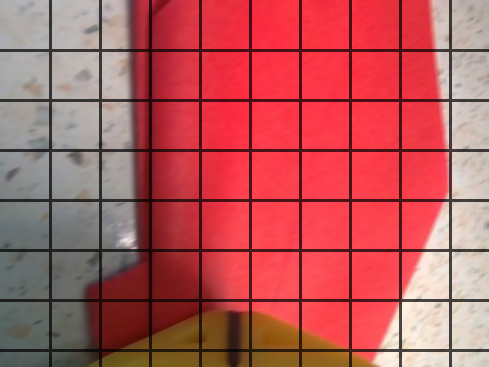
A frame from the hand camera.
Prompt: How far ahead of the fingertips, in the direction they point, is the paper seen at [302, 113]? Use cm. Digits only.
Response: 3.2

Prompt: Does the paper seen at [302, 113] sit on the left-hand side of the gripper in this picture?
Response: Nope.

